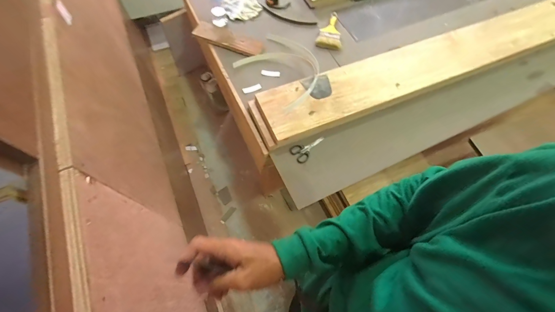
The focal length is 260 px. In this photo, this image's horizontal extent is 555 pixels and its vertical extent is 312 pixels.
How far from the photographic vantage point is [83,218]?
1.221 feet

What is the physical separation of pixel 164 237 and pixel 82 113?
14.24 inches

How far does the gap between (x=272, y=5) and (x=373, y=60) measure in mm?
570

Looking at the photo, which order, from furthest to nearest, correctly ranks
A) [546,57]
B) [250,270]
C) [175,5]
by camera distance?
[175,5], [546,57], [250,270]

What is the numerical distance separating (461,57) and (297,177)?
931mm

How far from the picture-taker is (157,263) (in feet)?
1.854

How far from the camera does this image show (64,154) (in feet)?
1.327

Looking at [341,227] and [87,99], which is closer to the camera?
[341,227]

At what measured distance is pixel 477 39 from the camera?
116.9cm

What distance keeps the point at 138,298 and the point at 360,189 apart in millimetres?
1117

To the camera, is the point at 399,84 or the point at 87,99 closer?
the point at 87,99

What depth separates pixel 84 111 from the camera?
19.66 inches

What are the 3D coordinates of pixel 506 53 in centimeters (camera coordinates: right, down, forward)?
(102.3, -45.9, 114.2)

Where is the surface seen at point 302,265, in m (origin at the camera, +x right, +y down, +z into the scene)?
(0.031, 0.138, 0.323)

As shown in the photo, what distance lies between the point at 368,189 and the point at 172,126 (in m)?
1.274

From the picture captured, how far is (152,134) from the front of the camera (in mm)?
1040

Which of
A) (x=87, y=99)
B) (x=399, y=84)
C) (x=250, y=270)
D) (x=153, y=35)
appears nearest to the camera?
(x=250, y=270)

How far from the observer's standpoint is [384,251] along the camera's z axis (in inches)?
14.38

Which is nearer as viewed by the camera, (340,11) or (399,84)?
(399,84)

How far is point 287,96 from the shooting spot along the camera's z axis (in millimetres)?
953

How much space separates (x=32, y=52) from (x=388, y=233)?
2.093 feet

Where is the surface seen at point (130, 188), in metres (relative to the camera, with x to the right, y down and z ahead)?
(-0.336, 0.075, 0.585)

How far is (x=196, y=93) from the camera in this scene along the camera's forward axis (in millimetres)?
1811
